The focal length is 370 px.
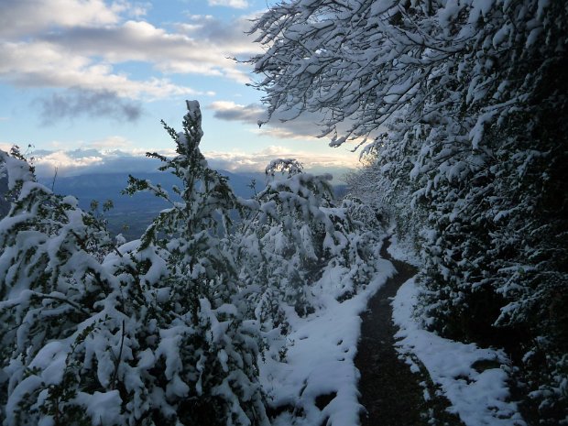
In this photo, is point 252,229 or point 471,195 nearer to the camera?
point 252,229

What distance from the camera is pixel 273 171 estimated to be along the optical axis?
6344mm

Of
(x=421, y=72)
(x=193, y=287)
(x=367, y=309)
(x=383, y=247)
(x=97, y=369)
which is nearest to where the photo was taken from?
(x=97, y=369)

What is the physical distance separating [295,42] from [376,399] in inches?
229

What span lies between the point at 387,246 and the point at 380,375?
24.3 metres

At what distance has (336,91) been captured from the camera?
16.3 feet

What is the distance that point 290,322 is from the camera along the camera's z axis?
14.4 meters

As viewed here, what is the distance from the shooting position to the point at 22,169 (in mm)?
3488

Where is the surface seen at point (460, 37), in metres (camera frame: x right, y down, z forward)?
(1.82, -1.82, 3.85)

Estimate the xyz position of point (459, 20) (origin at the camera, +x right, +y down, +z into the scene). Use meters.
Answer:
(2.50, -2.74, 5.30)

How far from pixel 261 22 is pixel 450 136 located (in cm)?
385

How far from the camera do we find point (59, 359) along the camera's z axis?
2891 millimetres

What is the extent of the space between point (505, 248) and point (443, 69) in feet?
9.98

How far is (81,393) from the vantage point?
2.70m

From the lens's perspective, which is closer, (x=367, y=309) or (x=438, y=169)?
(x=438, y=169)

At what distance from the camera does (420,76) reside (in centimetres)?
413

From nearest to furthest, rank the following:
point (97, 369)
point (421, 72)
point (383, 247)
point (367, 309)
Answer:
point (97, 369), point (421, 72), point (367, 309), point (383, 247)

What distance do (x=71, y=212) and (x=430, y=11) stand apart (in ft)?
17.5

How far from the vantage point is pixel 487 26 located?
403cm

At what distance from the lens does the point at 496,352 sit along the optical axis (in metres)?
6.73

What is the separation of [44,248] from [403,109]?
50.5 feet

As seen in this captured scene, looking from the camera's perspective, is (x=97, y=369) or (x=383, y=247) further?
(x=383, y=247)

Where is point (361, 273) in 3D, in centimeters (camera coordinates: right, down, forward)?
(357, 279, 1720)
